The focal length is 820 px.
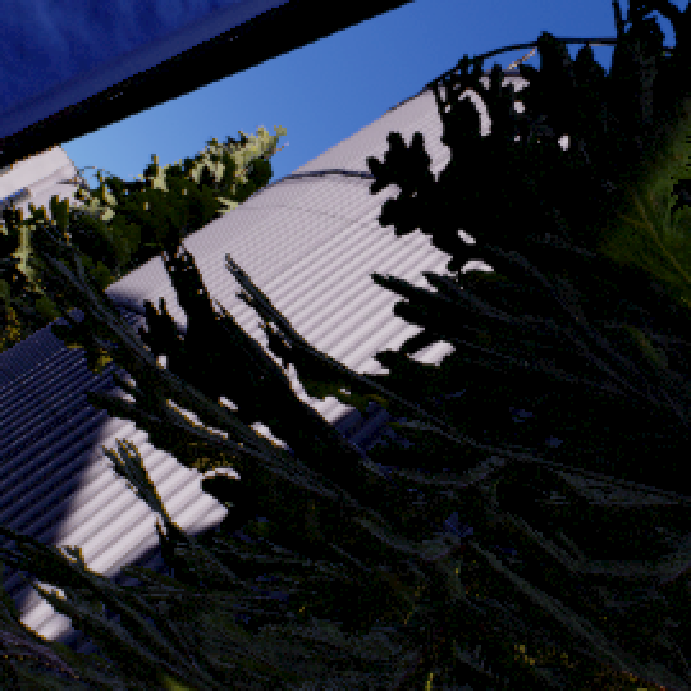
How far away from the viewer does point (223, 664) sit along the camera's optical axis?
128 inches

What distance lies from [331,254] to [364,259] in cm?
45

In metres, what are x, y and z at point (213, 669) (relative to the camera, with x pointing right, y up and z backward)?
(-0.44, -1.18, -3.32)

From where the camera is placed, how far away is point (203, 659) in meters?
3.37

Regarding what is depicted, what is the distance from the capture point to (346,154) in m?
11.7

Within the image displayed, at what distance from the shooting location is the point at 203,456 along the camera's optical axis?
3.32 meters

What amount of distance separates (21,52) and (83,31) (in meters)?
0.03

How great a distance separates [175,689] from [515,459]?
2063mm

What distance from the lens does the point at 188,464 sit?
10.4 ft

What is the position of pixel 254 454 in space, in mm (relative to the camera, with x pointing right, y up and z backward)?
(-349, -447, -3724)

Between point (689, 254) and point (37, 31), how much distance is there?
1.97 meters

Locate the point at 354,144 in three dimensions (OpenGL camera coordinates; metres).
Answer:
(0.21, 3.02, -12.13)

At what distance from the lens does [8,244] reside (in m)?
23.0

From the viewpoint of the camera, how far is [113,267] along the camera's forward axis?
23764 mm

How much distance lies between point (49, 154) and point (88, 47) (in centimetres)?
4846

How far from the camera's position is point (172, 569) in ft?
22.0

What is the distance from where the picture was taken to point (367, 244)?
9.01 m
